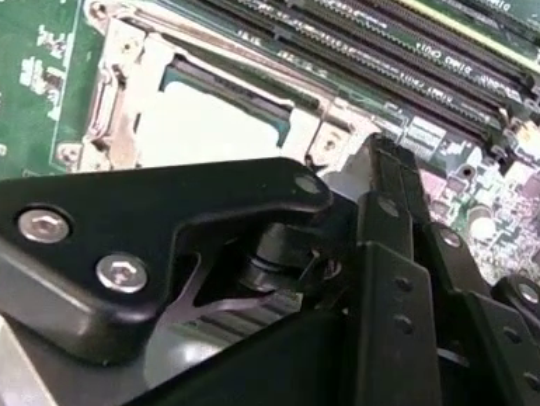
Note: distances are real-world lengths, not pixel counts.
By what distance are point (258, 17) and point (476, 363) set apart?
117 mm

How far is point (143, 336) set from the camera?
0.075 metres

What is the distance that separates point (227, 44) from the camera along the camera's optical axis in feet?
0.559

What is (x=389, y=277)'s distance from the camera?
0.091 metres

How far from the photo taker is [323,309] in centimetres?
9.0

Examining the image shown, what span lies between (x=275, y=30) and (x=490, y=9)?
0.201 ft

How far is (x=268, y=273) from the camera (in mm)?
110

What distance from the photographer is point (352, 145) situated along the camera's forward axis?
6.95 inches

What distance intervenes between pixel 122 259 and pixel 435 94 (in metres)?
0.117

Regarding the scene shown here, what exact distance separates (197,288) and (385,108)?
9.4 centimetres

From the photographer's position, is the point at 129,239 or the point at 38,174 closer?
the point at 129,239

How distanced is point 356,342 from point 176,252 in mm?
32

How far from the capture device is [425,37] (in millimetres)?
154

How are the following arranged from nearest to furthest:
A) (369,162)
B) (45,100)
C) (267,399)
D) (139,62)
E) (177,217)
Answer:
(267,399), (177,217), (369,162), (139,62), (45,100)

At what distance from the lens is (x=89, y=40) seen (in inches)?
7.20

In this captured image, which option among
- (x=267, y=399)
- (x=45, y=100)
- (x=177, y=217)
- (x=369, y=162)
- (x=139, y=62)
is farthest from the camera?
(x=45, y=100)

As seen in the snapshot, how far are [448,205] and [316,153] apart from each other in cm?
4.8

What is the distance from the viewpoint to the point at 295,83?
17.1 centimetres

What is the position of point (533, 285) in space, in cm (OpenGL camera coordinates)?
(6.0, -1.9, -12.1)

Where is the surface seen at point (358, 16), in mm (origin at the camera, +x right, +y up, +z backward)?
(25, 53, -157)

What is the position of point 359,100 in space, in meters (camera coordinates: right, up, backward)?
(0.028, 0.032, -0.170)

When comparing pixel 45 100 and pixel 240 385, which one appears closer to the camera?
pixel 240 385
